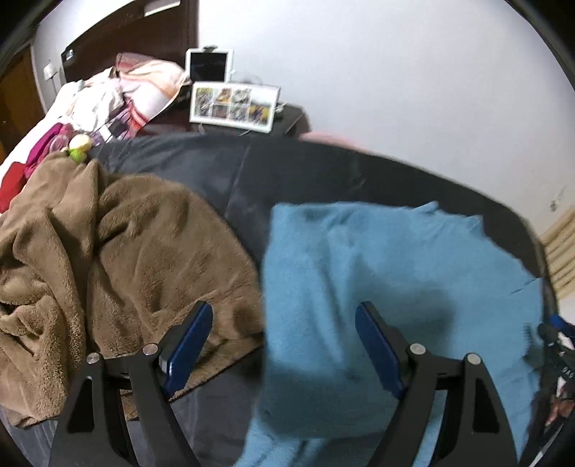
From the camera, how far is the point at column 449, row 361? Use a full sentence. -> The range from the camera to the point at column 449, row 361 is 6.2 centimeters.
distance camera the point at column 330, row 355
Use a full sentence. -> From the lens, the point at column 330, row 355 is about 13.6 centimeters away.
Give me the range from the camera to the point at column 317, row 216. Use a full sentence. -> In this image, the depth of the point at column 317, row 216 is roughly 19.6 centimeters.
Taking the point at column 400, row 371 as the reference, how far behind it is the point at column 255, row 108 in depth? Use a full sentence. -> The point at column 255, row 108 sits deeper in the scene than the point at column 400, row 371, by 48.0 centimeters.
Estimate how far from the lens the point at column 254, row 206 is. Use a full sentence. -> From the viewpoint of this photo, the point at column 254, row 206 is 22.0 centimeters away.
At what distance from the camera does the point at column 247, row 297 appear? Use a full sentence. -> The z-distance from the camera to the point at column 247, row 297 is 15.2 centimeters.
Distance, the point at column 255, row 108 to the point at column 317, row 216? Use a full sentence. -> The distance of the point at column 255, row 108 from the point at column 317, row 216 is about 51.4 centimeters.
